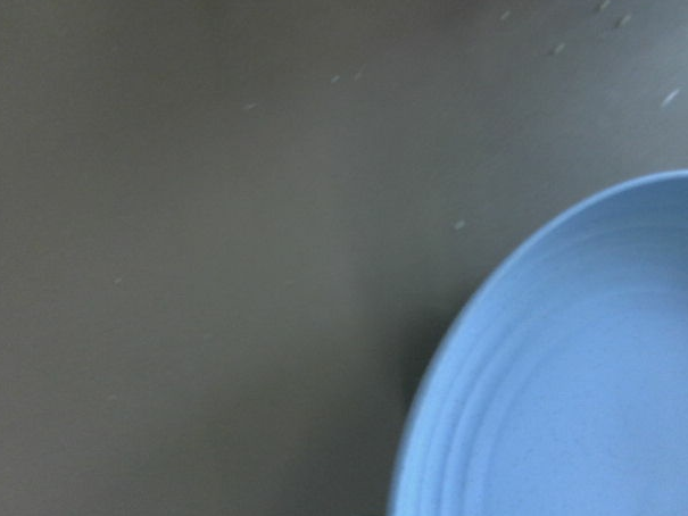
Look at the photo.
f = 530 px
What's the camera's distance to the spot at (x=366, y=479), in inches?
7 in
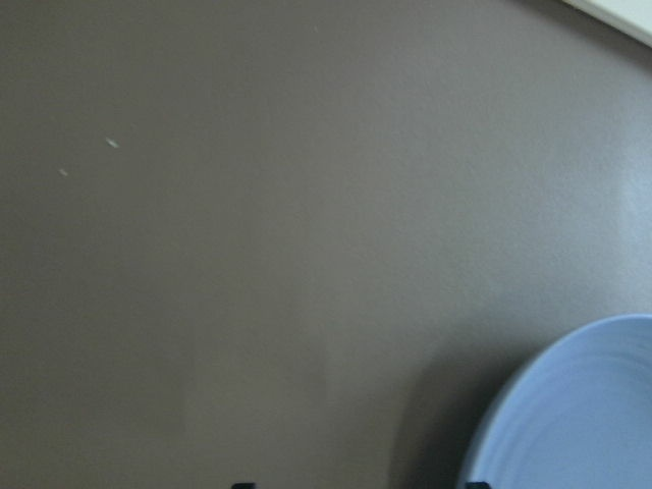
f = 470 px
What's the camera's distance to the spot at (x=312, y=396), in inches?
8 in
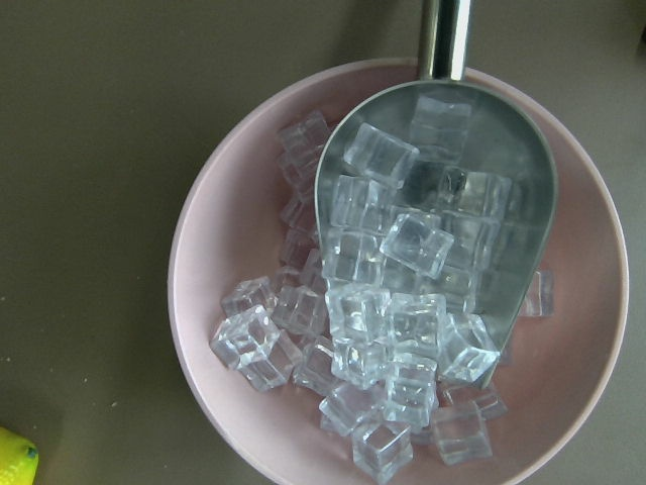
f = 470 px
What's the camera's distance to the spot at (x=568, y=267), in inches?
9 in
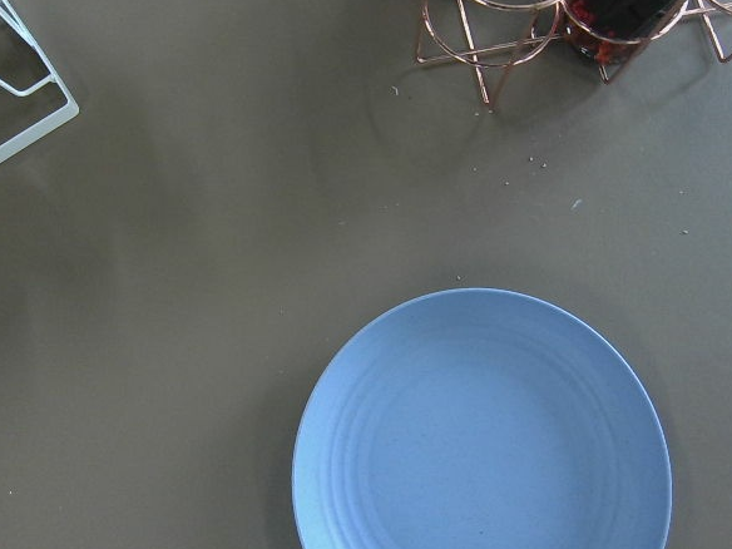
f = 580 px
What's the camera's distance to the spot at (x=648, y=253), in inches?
16 in
